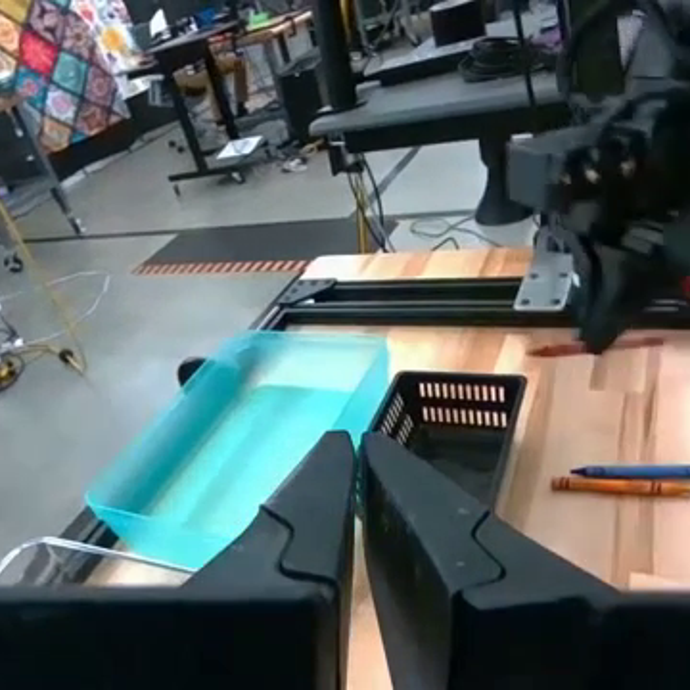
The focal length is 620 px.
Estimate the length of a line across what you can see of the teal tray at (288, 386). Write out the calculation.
Real size ≈ 28.4 cm
Edges: (115, 532), (361, 337)
Apparent size = √((361 − 115)² + (532 − 337)²) = 314 px
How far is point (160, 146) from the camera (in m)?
5.968
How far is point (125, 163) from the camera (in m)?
5.903
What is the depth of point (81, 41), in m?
5.654
